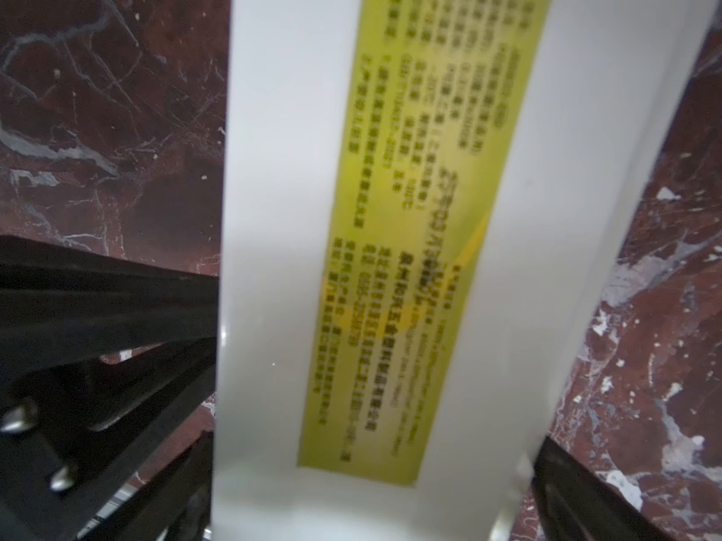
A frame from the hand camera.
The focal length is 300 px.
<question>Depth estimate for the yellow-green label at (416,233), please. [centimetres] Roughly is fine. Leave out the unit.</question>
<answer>6</answer>
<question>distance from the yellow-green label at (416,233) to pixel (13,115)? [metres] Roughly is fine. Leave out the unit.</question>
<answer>0.27</answer>
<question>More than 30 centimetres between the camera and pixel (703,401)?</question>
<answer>nope</answer>
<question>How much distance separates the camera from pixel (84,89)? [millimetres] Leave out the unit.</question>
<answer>178</answer>
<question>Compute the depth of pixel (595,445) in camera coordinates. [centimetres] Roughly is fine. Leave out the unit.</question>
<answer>16</answer>
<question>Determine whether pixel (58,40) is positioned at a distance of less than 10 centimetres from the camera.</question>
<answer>nope</answer>
